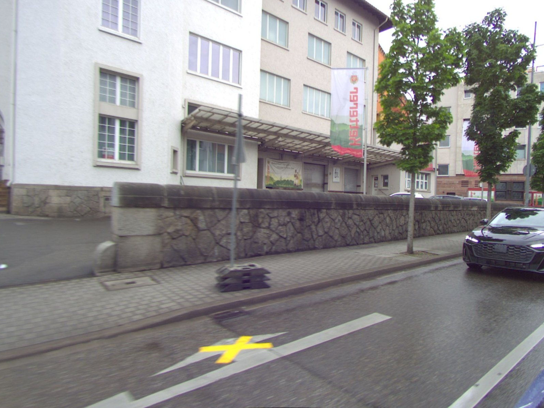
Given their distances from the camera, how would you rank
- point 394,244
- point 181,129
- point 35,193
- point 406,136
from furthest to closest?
point 181,129 → point 35,193 → point 394,244 → point 406,136

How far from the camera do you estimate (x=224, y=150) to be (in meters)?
20.7

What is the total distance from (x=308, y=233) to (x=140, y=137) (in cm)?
986

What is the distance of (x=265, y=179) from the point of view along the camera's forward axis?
2403cm

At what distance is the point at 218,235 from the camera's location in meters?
7.43

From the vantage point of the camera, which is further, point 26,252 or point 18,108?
point 18,108

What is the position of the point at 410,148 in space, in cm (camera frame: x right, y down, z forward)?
(368, -141, 883)

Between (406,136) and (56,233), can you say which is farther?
(56,233)

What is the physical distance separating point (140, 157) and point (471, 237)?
13.2 meters

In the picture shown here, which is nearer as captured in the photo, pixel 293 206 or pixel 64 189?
pixel 293 206

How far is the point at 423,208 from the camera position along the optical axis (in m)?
13.0

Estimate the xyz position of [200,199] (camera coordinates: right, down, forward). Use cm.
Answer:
(-150, -8, 713)

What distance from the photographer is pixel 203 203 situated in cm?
721

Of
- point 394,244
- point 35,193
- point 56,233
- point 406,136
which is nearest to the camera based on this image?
point 406,136

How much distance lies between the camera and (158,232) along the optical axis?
665 centimetres

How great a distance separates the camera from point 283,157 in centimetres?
2488

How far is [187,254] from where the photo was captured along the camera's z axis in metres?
7.01

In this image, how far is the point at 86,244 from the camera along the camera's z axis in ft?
26.8

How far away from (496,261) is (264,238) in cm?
511

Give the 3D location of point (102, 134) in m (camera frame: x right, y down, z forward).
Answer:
(-7.36, -2.89, 14.91)

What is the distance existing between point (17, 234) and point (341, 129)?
10240mm

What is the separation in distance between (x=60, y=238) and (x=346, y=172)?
24.9 metres

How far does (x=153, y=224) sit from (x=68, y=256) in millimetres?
2063
